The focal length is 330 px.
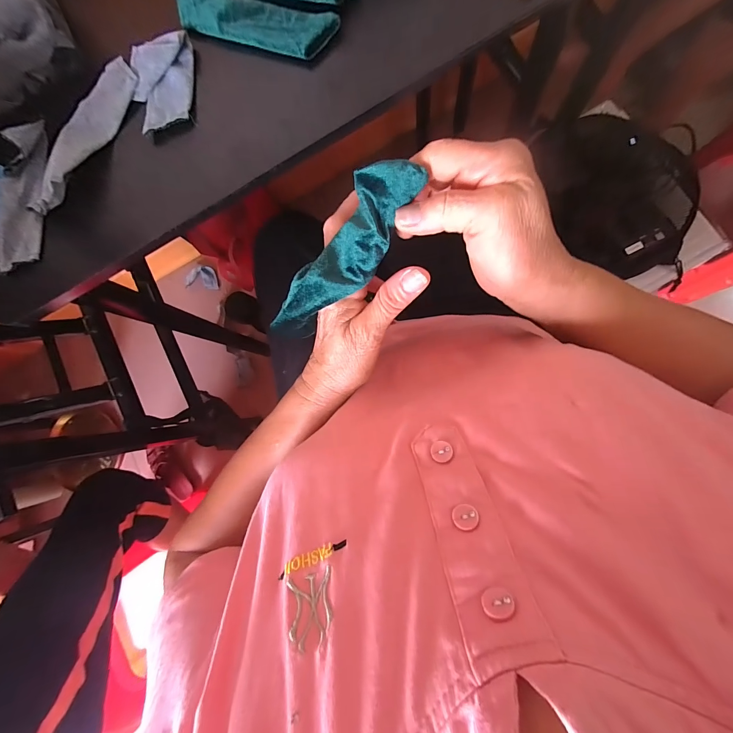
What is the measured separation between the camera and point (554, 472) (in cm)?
16.2

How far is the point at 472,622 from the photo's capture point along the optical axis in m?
0.13

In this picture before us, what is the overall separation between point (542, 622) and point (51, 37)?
63.4cm

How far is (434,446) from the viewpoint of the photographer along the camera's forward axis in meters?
0.19

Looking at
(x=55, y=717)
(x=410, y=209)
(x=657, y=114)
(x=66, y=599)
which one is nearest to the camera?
(x=410, y=209)

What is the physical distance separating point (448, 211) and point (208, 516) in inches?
12.63

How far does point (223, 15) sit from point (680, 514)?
0.54 metres

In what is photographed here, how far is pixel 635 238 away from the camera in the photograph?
1.653 ft

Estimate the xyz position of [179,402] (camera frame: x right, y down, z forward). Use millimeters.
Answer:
(-482, 93, 844)

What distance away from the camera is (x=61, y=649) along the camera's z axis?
0.56 meters

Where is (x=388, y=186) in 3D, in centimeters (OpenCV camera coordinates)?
(1.4, -11.3, 20.5)

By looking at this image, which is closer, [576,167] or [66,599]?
[576,167]

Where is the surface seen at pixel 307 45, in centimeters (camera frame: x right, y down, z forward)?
(-5.9, -32.0, 32.7)

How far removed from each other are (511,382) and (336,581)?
0.15 m

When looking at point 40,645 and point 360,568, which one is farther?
point 40,645

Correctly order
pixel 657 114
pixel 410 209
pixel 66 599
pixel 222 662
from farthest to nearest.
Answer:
1. pixel 657 114
2. pixel 66 599
3. pixel 410 209
4. pixel 222 662

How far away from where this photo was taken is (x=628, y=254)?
51.0 centimetres

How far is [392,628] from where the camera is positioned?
14.0 cm

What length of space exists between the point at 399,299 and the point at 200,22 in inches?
15.30

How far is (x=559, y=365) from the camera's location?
0.685 ft

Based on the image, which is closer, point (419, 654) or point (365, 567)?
point (419, 654)

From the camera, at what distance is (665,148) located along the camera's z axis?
52.0 cm

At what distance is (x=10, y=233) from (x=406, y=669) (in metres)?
0.54
